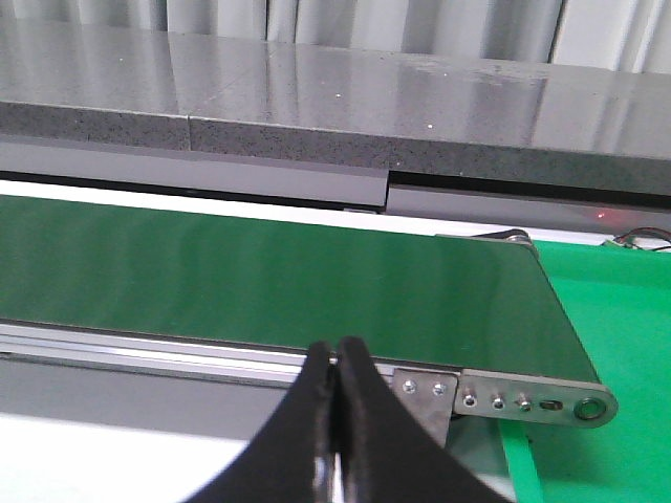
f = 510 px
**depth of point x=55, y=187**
It's roughly 59.2 cm from the lens.

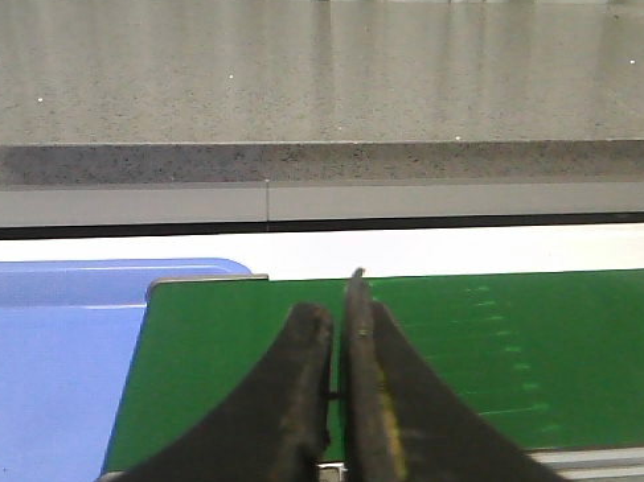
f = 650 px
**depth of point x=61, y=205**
It's roughly 60.1 cm from the lens.

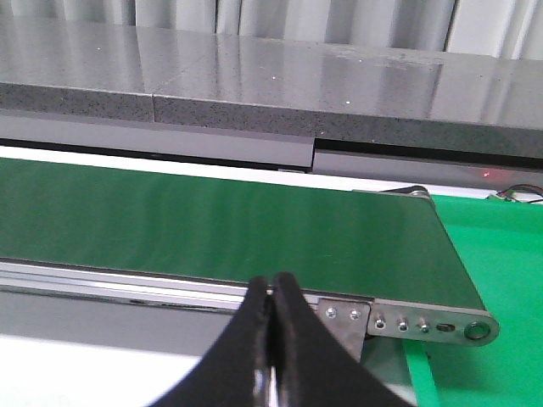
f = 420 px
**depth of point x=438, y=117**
It's roughly 55.4 cm from the lens.

